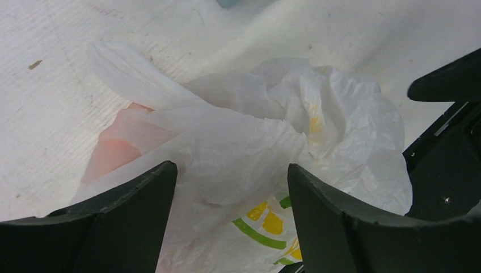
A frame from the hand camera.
1. How far in front of the tool tip does the bag at pixel column 249, row 142 sit along the tool axis, ignoring sideways offset? Tell me briefly.
Around 1.2 centimeters forward.
2. Is the bag at pixel column 249, row 142 on the gripper's right or left side? Tell me briefly.
Right!
